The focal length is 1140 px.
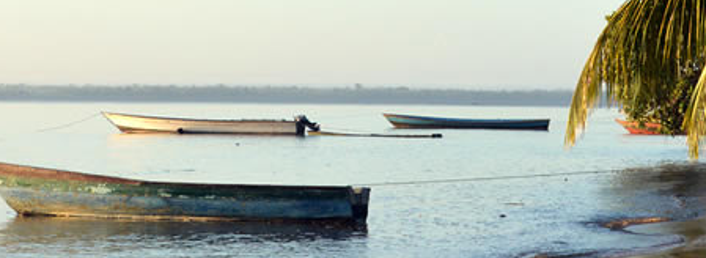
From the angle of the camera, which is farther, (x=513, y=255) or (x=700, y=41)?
(x=513, y=255)

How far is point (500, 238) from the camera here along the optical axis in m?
21.6

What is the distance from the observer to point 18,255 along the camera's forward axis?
19806 mm

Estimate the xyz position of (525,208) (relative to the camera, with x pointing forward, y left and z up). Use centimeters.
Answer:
(2808, -429, -197)

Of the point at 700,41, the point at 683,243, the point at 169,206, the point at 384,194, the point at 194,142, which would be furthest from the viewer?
the point at 194,142

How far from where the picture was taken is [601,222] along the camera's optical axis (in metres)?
23.6

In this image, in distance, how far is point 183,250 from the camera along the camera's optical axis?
1966 centimetres

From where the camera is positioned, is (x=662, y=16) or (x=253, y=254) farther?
(x=253, y=254)

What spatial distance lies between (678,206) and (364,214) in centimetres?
759

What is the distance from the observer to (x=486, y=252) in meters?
19.4

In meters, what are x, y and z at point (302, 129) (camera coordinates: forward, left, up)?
(77.37, 3.37, -0.05)

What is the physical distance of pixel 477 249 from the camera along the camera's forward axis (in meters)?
19.9

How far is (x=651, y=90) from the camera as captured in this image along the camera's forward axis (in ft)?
43.4

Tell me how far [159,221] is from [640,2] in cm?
1336

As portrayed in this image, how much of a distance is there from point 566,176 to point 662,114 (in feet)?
35.4

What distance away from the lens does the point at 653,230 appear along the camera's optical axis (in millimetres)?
20638

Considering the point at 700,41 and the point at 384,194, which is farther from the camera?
the point at 384,194

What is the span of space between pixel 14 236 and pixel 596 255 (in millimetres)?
11478

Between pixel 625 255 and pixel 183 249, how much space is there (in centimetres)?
757

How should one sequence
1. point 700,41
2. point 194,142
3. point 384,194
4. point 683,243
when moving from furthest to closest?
point 194,142
point 384,194
point 683,243
point 700,41

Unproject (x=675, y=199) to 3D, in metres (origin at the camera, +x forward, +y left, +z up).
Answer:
(27.89, -7.99, -1.74)

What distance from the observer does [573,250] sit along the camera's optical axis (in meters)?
18.5

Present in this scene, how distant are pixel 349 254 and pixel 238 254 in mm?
1866
